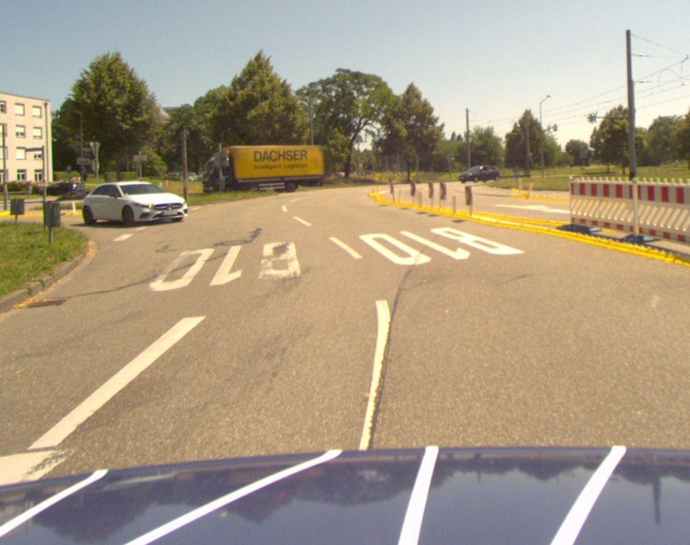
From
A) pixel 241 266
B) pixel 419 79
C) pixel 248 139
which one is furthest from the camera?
pixel 419 79

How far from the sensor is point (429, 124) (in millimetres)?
61310

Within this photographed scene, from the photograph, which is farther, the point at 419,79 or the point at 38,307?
the point at 419,79

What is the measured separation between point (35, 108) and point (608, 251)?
80002mm

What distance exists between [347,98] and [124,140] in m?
24.9

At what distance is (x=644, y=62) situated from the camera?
27.3m

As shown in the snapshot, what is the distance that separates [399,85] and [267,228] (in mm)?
51468

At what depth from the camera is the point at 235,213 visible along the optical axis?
2242cm

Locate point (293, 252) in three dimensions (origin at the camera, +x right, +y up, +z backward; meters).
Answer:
(-0.93, 0.43, -11.34)

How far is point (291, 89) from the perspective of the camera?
1944 inches

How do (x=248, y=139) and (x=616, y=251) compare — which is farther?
(x=248, y=139)

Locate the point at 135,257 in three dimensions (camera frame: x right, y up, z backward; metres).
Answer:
(-4.15, 0.41, -12.27)

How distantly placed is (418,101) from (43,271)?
55132 mm

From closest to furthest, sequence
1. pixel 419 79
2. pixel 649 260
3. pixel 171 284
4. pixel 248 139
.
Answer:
pixel 649 260, pixel 171 284, pixel 248 139, pixel 419 79

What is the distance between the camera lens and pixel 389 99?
60.2m

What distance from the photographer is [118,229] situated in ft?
62.0

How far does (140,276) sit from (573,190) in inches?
630

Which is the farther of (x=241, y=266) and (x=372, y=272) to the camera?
(x=241, y=266)

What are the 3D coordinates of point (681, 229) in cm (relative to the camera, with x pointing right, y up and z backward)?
(680, 78, -1025)

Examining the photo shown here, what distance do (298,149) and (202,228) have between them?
26.8 m

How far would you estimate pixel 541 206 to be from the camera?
1603 centimetres

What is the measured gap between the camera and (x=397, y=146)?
203ft

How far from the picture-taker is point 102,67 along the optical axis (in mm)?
46132
